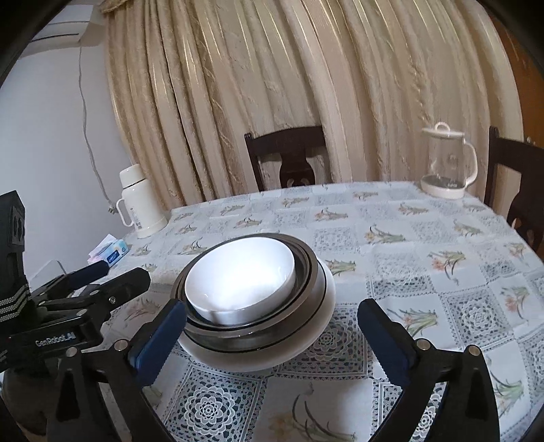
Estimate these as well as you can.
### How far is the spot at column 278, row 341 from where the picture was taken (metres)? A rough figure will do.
Maybe 0.16m.

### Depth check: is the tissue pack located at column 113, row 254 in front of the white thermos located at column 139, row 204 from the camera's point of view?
yes

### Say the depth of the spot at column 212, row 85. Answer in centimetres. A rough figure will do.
I'd estimate 76cm.

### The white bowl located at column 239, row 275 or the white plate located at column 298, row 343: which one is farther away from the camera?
The white bowl, it's more distant.

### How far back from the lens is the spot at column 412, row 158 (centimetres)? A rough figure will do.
Estimated at 72cm.

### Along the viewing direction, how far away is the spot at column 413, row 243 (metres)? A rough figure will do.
Close to 0.31m.

